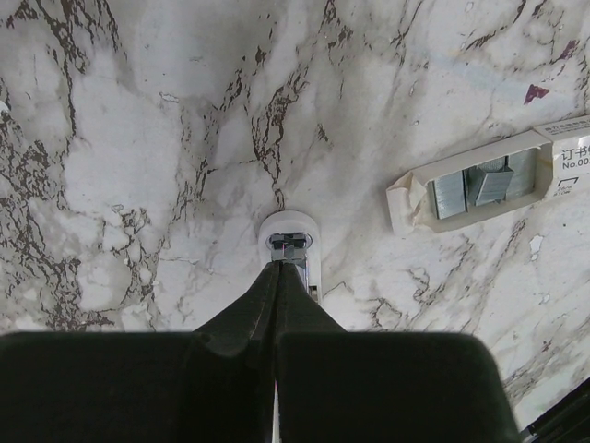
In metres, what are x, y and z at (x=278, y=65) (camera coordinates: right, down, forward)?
(-0.007, -0.055, 0.123)

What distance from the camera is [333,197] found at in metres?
0.159

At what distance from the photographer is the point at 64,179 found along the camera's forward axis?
137 mm

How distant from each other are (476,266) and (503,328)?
0.071m

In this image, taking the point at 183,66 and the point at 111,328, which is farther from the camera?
the point at 111,328

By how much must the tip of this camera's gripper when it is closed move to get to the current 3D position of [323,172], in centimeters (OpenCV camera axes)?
(1.7, -4.1, 0.1)

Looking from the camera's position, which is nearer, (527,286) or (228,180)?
(228,180)

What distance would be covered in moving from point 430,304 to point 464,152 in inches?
3.81

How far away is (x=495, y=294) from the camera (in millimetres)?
214

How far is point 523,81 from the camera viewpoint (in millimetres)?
138

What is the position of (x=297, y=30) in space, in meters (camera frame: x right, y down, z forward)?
(0.000, -0.064, 0.118)

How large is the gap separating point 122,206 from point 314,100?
8.8 centimetres

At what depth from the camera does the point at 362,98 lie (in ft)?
0.440

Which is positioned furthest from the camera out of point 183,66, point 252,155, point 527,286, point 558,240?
point 527,286

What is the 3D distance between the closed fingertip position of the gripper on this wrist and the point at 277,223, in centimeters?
2.1

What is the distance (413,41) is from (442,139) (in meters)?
0.042

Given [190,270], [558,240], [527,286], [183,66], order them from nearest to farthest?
1. [183,66]
2. [190,270]
3. [558,240]
4. [527,286]

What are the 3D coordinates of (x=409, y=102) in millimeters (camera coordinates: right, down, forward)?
(43, -47, 137)

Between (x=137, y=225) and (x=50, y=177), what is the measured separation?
0.036m

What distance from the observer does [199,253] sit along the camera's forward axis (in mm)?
167

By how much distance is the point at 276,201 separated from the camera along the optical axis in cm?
15.6

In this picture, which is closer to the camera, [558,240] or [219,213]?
[219,213]

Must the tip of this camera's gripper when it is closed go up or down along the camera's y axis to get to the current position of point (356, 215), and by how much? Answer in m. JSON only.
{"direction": "up", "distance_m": 0.024}

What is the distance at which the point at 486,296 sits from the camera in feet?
0.704

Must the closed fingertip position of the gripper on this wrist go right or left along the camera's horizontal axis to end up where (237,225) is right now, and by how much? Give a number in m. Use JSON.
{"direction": "left", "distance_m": 0.020}

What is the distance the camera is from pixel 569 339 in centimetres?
25.6

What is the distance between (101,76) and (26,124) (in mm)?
33
